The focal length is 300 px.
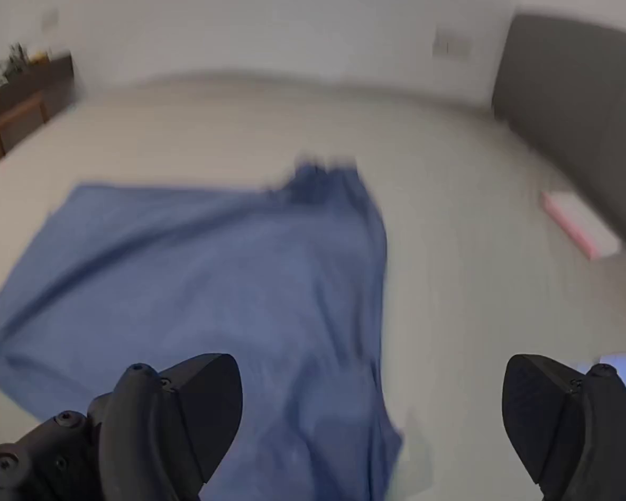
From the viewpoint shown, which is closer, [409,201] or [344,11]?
[409,201]

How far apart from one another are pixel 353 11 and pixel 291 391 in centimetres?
132.9

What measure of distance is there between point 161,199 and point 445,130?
2.802 feet

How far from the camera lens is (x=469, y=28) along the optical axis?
36.89 inches

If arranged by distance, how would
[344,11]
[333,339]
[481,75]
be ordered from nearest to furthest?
1. [333,339]
2. [344,11]
3. [481,75]

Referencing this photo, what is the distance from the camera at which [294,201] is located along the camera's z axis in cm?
52.7

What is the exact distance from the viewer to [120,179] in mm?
594

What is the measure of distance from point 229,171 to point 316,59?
85.1cm

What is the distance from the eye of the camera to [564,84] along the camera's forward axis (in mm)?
610

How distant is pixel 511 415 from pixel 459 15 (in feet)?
4.754

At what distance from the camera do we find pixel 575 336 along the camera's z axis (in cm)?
32.5

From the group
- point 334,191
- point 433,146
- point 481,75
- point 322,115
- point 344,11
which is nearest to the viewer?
point 334,191

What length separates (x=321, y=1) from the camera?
3.142 ft

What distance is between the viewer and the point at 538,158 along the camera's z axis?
781mm

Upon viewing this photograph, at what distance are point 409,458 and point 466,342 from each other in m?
0.169

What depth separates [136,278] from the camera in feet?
1.114

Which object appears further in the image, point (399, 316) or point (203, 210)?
point (203, 210)

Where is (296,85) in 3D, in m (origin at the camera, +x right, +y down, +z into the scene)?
(-0.091, -0.682, 1.136)

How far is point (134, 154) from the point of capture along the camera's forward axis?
68.0cm

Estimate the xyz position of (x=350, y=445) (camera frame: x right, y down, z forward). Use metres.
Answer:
(0.022, 0.154, 0.205)

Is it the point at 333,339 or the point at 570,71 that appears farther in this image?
the point at 570,71

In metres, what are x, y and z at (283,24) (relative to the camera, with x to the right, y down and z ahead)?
(-0.174, -0.943, 1.036)

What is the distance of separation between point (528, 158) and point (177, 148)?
105.1cm
